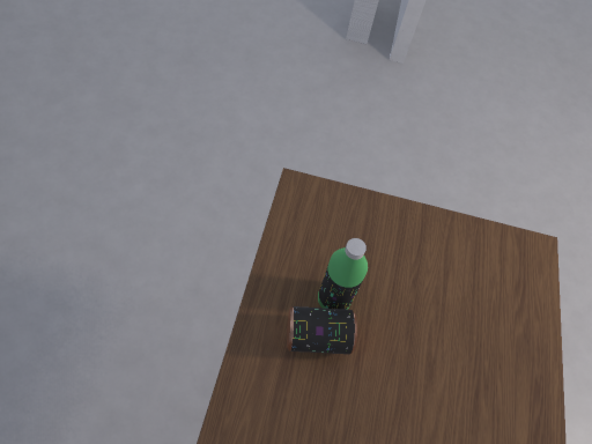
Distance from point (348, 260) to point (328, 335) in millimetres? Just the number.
135

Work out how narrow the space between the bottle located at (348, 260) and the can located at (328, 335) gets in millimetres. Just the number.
8

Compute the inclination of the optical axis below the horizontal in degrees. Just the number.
58

